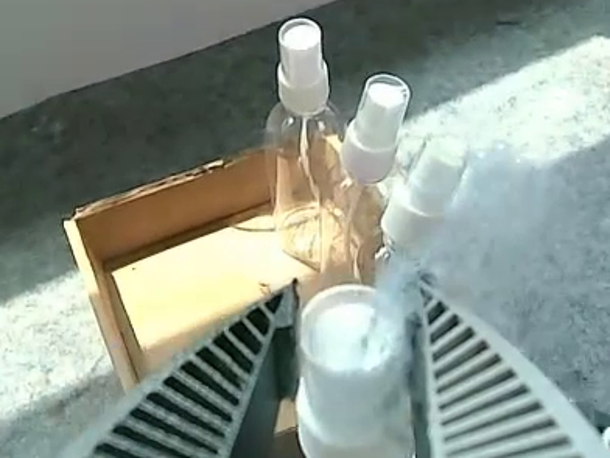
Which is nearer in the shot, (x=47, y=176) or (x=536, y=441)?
(x=536, y=441)

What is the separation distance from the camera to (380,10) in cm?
55.5

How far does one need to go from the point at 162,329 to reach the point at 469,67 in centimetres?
29.2

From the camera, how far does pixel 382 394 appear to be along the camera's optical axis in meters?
0.129

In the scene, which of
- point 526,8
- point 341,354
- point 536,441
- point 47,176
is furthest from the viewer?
point 526,8

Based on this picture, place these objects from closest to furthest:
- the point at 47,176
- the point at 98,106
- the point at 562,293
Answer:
the point at 562,293, the point at 47,176, the point at 98,106

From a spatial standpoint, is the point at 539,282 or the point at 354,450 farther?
the point at 539,282

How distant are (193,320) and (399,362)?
0.255m

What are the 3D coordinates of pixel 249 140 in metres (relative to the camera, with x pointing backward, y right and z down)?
(-0.458, -0.036, -0.058)

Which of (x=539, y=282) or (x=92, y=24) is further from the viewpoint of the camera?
(x=92, y=24)

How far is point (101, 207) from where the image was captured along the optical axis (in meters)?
0.370

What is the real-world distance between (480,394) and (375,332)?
0.089 feet

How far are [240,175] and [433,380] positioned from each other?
0.297 meters

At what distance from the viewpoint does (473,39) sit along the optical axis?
526mm

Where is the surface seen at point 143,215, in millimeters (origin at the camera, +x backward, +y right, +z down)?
(-384, -88, -7)

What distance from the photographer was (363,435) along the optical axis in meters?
0.136

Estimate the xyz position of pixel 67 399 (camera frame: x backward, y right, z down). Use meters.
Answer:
(-0.342, -0.113, 0.081)

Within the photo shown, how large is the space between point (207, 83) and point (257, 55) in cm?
4.7

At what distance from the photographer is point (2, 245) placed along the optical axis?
40.5 cm

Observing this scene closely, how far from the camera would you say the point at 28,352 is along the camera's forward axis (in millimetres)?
359

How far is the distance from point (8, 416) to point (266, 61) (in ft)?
0.971

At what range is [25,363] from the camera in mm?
355

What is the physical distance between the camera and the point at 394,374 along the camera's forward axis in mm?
125
